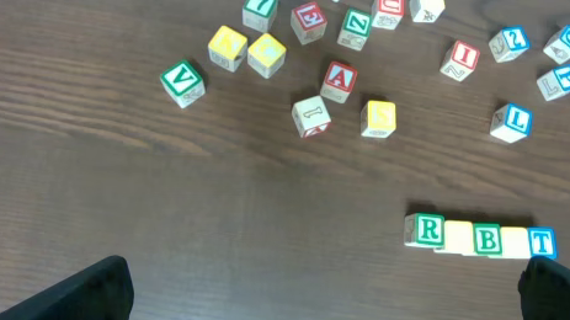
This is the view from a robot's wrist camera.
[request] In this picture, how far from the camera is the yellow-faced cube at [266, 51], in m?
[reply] 0.414
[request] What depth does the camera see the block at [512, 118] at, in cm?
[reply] 44.0
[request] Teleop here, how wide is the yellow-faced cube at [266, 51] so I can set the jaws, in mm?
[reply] 39
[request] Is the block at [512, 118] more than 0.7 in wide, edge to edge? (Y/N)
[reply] Y
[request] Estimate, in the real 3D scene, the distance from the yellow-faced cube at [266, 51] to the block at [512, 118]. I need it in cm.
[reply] 27.8
